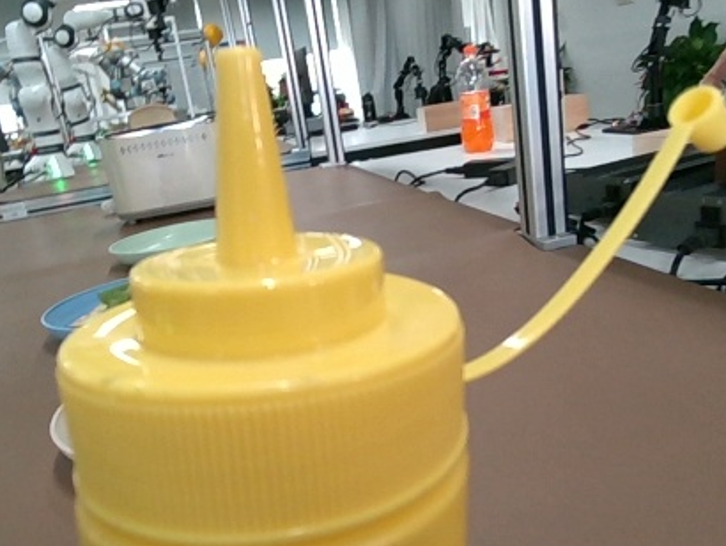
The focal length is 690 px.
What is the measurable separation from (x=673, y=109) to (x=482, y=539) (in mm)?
209

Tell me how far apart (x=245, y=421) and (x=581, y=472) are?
0.967 ft

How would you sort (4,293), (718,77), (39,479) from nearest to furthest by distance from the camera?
1. (39,479)
2. (4,293)
3. (718,77)

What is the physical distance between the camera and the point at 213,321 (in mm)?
87

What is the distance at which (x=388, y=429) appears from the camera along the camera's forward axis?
0.286 ft

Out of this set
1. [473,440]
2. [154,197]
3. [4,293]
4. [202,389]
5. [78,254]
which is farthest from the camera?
[154,197]

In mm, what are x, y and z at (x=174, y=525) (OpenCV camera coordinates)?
(-24, 32, 84)

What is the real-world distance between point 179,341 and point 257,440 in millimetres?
17

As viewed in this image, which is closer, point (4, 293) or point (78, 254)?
point (4, 293)

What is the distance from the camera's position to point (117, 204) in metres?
1.394

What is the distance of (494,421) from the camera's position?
401 millimetres

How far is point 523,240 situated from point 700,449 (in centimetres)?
47.6

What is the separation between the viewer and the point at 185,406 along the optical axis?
8.1cm

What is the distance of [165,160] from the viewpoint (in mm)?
1364

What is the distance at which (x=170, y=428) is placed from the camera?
0.082 meters

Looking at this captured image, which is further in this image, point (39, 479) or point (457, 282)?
point (457, 282)

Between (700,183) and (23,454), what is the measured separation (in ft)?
2.221

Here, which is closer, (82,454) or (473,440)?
(82,454)

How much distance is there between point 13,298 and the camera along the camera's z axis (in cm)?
89.8

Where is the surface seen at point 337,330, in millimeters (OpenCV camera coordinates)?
(-3, 8, 91)

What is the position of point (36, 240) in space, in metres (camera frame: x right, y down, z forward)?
(-0.664, -0.066, 1.390)

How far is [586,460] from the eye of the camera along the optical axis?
34.6 centimetres
